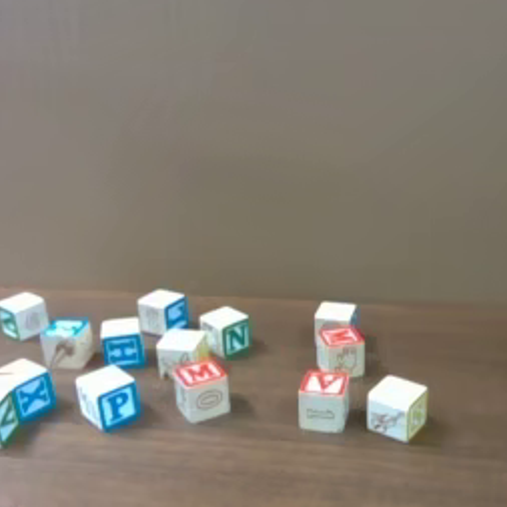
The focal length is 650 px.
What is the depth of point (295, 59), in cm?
54.5
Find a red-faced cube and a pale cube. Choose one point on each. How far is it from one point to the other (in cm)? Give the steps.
Red-faced cube: at (199, 377), depth ≈ 44.6 cm
Pale cube: at (325, 387), depth ≈ 43.6 cm
Offset across the image ≈ 8.7 cm
Depth offset = 44.6 − 43.6 = 1.0 cm
Distance = √(offset across the image² + depth offset²) = √(8.7² + 1.0²) = 8.8 cm
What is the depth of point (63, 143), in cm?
60.1
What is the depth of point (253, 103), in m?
0.565
